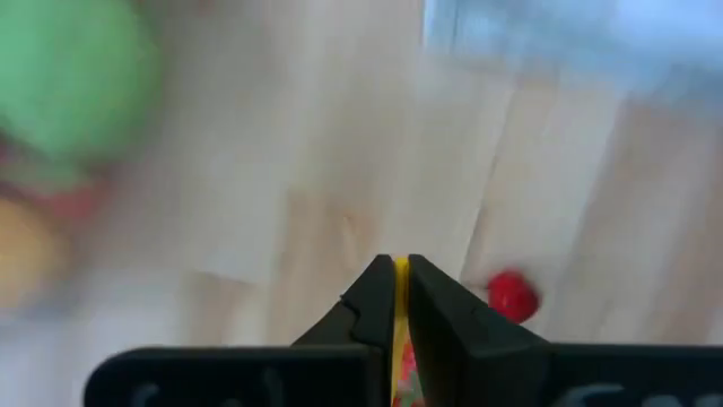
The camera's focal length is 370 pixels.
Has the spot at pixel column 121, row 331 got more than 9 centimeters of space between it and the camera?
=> yes
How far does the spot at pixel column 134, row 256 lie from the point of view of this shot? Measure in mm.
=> 166 millimeters
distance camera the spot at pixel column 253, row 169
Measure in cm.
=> 15.5 centimeters
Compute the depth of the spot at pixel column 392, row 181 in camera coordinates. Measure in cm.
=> 15.5 centimeters
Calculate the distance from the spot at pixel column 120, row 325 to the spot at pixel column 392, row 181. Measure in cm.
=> 14.8 centimeters
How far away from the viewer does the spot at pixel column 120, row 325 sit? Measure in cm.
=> 17.5 centimeters
